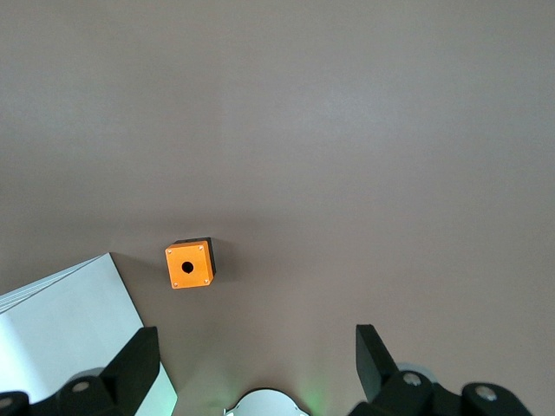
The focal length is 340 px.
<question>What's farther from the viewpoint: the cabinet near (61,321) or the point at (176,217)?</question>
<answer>Between the point at (176,217) and the cabinet near (61,321), the one that lies farther from the camera is the point at (176,217).</answer>
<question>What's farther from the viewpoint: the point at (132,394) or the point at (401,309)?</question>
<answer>Between the point at (401,309) and the point at (132,394), the one that lies farther from the camera is the point at (401,309).</answer>
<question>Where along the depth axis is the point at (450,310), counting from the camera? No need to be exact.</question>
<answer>The point at (450,310) sits 68 cm from the camera.</answer>
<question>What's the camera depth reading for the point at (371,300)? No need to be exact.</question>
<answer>The point at (371,300) is at a depth of 68 cm.</answer>
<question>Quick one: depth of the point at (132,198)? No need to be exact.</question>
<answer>The depth of the point at (132,198) is 65 cm.</answer>
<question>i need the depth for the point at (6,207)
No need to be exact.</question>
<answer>The distance between the lens and the point at (6,207) is 66 cm.</answer>
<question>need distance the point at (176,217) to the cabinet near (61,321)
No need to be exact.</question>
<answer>In the real scene, the point at (176,217) and the cabinet near (61,321) are separated by 26 cm, point to point.</answer>
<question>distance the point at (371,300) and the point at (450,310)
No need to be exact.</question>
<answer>The point at (371,300) and the point at (450,310) are 16 cm apart.</answer>
